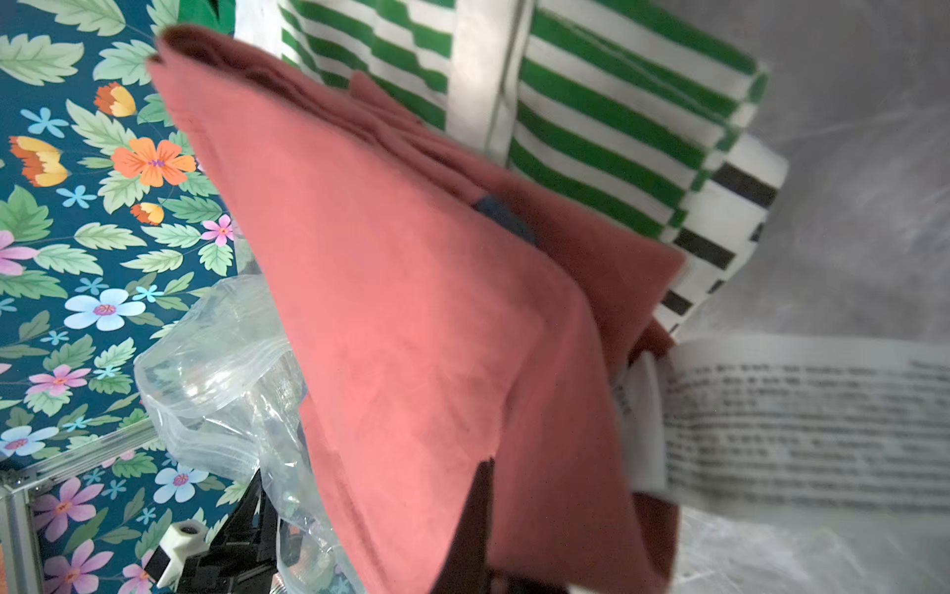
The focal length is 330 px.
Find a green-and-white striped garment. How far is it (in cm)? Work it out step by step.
Pixel: (638, 95)
Endpoints: (523, 57), (722, 156)
Apparent size = sqrt((722 - 523)^2 + (156 - 57)^2) = 222 px
Real size: about 4.9 cm
Depth = focal length * real size / apparent size = 330 * 4.9 / 222 = 7.3 cm
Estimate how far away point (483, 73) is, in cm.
8.1
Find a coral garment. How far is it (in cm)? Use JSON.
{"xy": [354, 182], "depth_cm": 8.9}
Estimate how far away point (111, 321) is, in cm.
56.6
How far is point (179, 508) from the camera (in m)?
0.699
